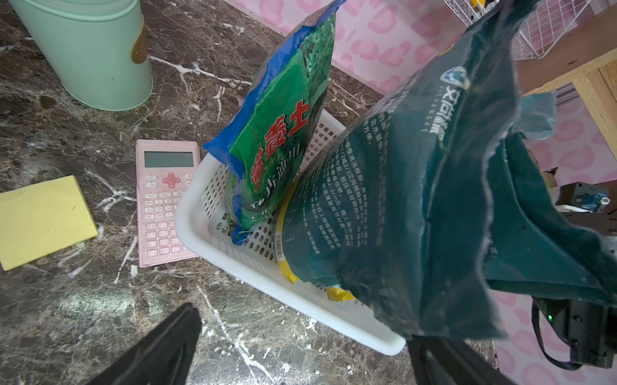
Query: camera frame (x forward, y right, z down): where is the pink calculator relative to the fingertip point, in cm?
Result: (21.3, -19.0, -9.4)
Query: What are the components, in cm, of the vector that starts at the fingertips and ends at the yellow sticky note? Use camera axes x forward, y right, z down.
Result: (14.5, -28.6, -1.8)
